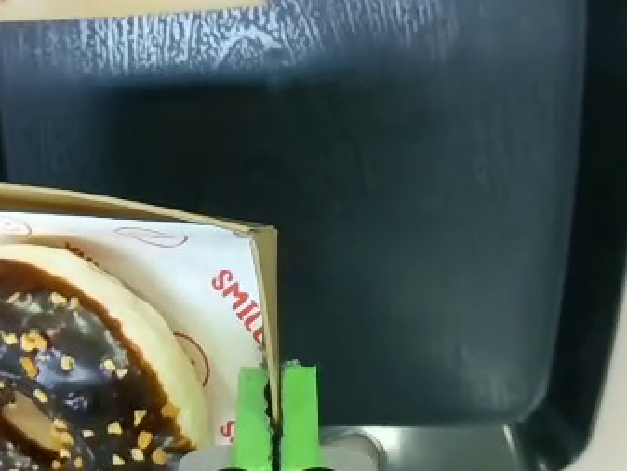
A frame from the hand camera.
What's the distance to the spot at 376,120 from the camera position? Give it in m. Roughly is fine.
approx. 0.27 meters
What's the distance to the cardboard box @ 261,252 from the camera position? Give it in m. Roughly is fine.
approx. 0.14 meters
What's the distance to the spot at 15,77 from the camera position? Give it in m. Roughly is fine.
approx. 0.26 meters
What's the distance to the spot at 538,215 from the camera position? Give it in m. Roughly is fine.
approx. 0.28 meters
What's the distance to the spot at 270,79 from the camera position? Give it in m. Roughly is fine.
approx. 0.26 meters
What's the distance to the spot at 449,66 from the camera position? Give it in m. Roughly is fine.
approx. 0.26 meters
